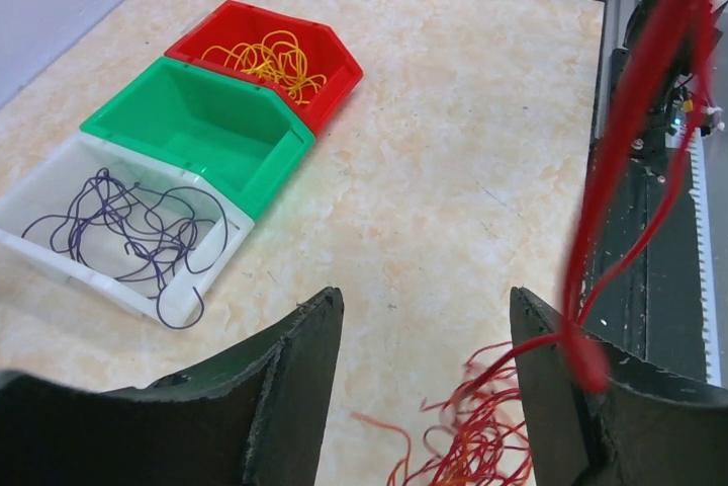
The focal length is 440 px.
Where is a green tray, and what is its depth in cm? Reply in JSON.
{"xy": [192, 116], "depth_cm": 51.7}
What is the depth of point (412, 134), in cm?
53.0
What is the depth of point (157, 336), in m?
0.392
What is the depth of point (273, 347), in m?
0.093
